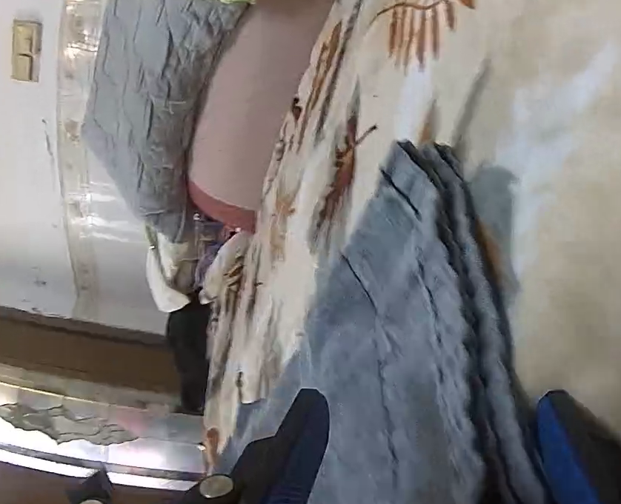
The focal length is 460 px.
Out of the spot at pixel (90, 409) and the spot at pixel (217, 295), which is closer in? Answer: The spot at pixel (217, 295).
camera to the spot at pixel (352, 146) distance pls
A rough figure will do. Answer: 0.3 m.
Depth check: is the spot at pixel (155, 363) in front of the spot at pixel (103, 425) from the camera's point of view? Answer: No.
How far apart, point to point, are the spot at pixel (113, 79) and the spot at pixel (166, 479)? A rough figure will do. Answer: 1.2 m.
